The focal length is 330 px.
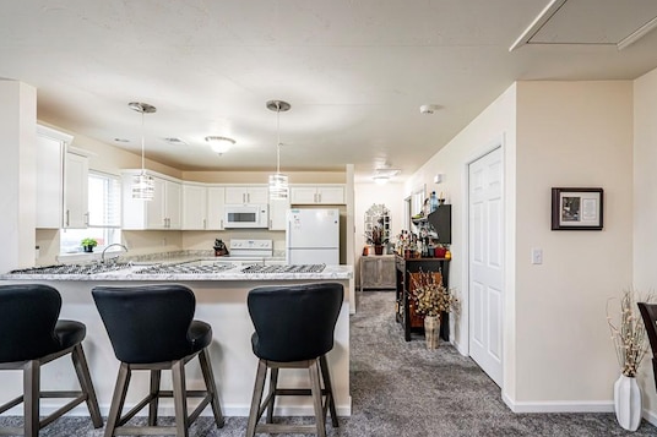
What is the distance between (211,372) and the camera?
2.21 meters

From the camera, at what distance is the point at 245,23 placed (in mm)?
1765

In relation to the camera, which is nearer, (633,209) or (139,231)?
(633,209)

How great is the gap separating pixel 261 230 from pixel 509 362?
4272mm

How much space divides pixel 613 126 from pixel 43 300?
12.3 ft

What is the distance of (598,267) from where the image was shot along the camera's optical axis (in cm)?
223

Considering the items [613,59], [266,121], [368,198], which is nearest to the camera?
[613,59]

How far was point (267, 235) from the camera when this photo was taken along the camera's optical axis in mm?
5787

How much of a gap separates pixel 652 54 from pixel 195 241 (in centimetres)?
599

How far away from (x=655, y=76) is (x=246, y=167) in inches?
194

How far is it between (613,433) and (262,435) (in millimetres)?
2264

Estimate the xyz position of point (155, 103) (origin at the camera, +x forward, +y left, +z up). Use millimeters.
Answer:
(2886, 1422, 949)

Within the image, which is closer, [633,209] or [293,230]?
[633,209]

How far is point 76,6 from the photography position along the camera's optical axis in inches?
67.3

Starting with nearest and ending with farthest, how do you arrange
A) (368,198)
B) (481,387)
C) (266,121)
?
(481,387), (266,121), (368,198)

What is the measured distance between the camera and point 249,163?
5237 mm

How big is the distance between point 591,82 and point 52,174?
4250 mm

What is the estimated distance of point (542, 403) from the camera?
7.34 ft

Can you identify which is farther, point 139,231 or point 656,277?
point 139,231

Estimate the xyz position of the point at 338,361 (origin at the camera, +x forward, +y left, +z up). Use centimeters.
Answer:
(232, -8, -102)

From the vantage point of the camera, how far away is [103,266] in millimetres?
2659

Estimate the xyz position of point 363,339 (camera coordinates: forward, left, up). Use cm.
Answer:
(391, -43, -146)

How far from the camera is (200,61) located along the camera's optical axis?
2.18m
